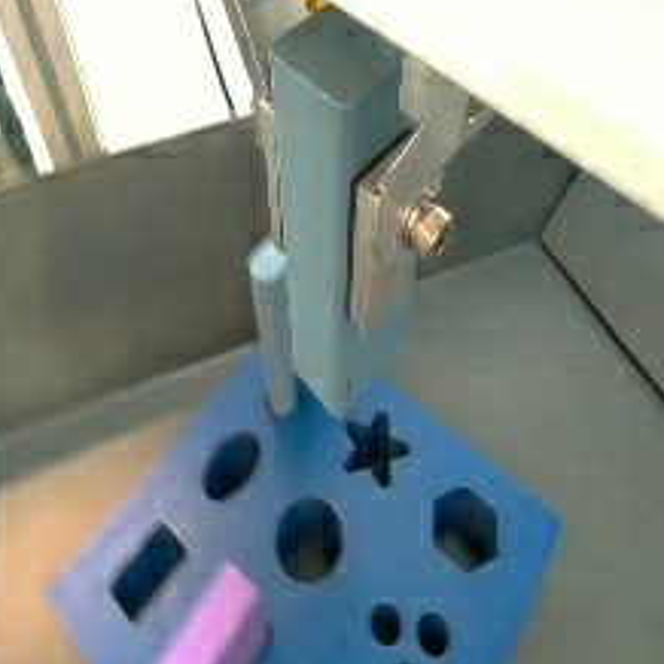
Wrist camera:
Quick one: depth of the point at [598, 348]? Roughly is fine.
43 cm.

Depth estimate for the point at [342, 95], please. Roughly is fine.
10 cm.

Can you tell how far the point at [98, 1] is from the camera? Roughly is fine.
35 cm.

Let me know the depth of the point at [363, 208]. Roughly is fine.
12 cm.

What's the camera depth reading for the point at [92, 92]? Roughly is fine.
37 cm.

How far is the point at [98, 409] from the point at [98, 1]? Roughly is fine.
24 cm.

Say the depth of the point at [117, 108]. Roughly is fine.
39 cm.

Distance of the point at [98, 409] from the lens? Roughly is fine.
40 cm.

